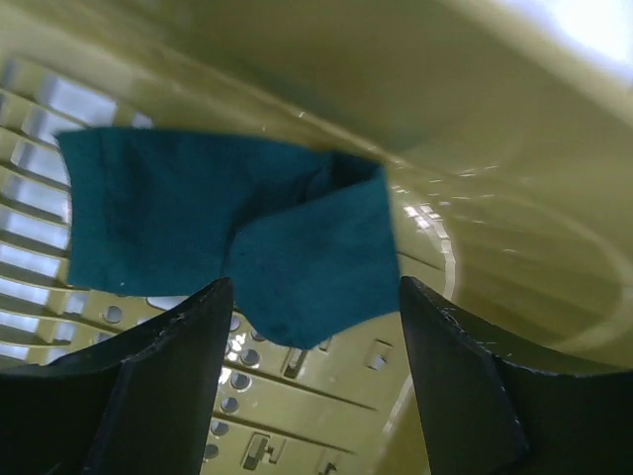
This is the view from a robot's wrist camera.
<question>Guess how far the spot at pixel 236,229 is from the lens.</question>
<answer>19.5 centimeters</answer>
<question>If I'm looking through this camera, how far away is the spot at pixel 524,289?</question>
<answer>18.8 centimeters</answer>
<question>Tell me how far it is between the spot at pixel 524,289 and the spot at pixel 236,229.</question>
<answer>14.6 centimeters</answer>
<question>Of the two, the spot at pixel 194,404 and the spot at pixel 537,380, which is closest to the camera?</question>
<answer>The spot at pixel 537,380</answer>
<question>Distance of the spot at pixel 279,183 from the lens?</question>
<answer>19.6 centimeters</answer>
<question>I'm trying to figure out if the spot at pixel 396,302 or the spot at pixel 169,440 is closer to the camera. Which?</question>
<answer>The spot at pixel 169,440</answer>
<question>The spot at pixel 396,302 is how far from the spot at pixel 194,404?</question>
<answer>13.0 centimeters</answer>
